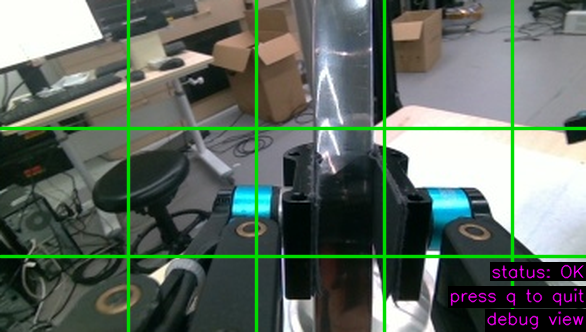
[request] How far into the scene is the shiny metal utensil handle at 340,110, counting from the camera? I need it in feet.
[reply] Roughly 0.3 feet.
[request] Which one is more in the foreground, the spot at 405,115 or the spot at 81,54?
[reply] The spot at 405,115.
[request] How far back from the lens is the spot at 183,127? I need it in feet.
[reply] Roughly 7.0 feet.
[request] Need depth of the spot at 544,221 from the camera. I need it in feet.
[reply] Roughly 1.3 feet.
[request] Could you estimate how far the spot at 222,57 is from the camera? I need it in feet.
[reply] Roughly 7.5 feet.
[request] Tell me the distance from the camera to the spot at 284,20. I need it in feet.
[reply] Roughly 7.0 feet.
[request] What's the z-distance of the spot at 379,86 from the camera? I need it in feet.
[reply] Roughly 4.7 feet.
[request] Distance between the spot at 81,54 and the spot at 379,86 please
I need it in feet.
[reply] Roughly 5.8 feet.
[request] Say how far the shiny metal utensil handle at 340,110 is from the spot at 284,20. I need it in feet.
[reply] Roughly 7.3 feet.
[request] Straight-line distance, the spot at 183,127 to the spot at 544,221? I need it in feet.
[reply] Roughly 6.6 feet.
